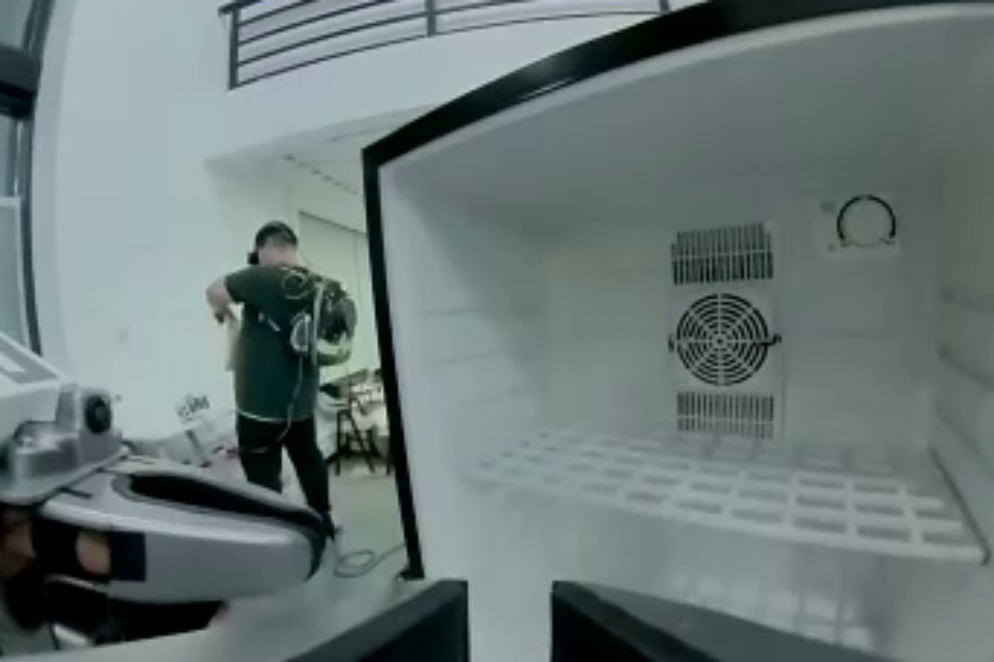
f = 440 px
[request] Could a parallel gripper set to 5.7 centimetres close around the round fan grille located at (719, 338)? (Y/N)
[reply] N.
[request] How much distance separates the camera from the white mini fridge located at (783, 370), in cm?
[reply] 33.3 centimetres or so.
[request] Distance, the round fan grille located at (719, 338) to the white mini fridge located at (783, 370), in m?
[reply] roughly 0.061 metres
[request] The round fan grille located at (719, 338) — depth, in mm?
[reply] The camera is 355 millimetres from the round fan grille located at (719, 338).
